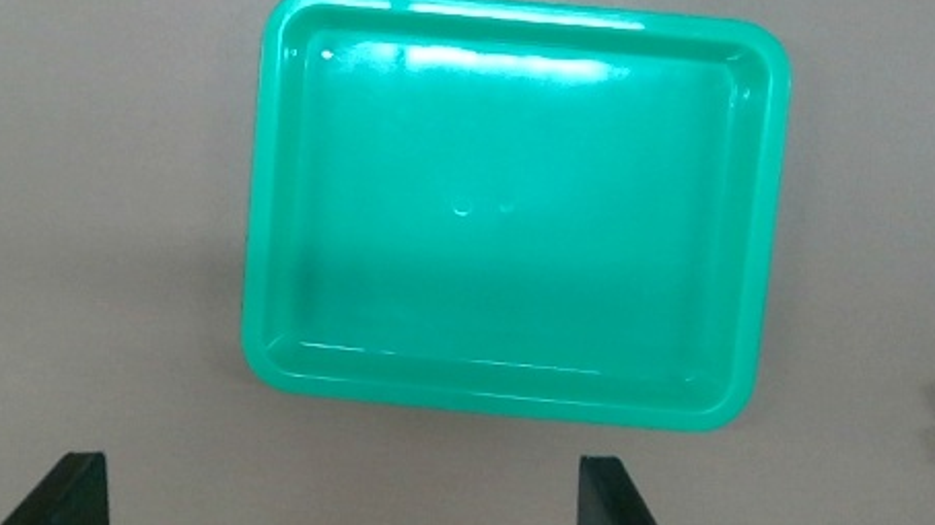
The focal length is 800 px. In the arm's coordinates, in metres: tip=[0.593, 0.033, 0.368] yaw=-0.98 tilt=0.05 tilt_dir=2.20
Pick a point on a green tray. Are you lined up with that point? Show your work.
Green tray: pixel (515, 198)
Where the gripper would land: (410, 213)
Error right in the image: about 0.070 m
Error up in the image: about 0.009 m
Image right, in the arm's axes = (cos(yaw), sin(yaw)) = (cos(-0.98), sin(-0.98)) = (0.557, -0.830)
Image up, in the arm's axes = (-sin(yaw), cos(yaw)) = (0.830, 0.557)
Move = error right * image right + error up * image up = 0.070 * (0.557, -0.830) + 0.009 * (0.830, 0.557) = (0.046, -0.053) m
New position = tip + move = (0.593, 0.033) + (0.046, -0.053) = (0.639, -0.020) m
Length of the move = sqrt(0.046^2 + (-0.053)^2) = 0.070 m
Lined up (within 0.02 m)? 0.070 >= 0.02, so no
